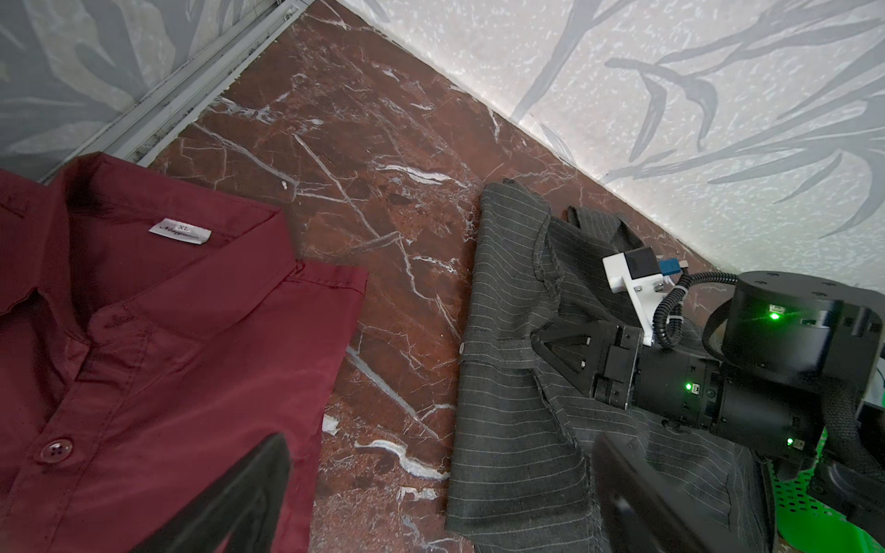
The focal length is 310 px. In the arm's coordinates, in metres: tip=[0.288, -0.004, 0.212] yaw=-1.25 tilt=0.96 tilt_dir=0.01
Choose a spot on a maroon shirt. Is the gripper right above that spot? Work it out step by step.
Maroon shirt: pixel (143, 335)
Where the gripper would land: (341, 438)
Offset right in the image ≈ -0.140 m
Offset up in the image ≈ 0.060 m
Image right, in the arm's axes = (cos(yaw), sin(yaw)) = (cos(-1.25), sin(-1.25)) = (0.315, -0.949)
Image up, in the arm's axes = (-sin(yaw), cos(yaw)) = (0.949, 0.315)
Move = offset right × image right + offset up × image up = -0.140 × (0.315, -0.949) + 0.060 × (0.949, 0.315) = (0.013, 0.152) m
New position = tip + move = (0.288, -0.004) + (0.013, 0.152) = (0.301, 0.148) m
Length of the move = √(0.013² + 0.152²) = 0.153 m
Lined up (within 0.02 m)? 0.153 ≥ 0.02, so no
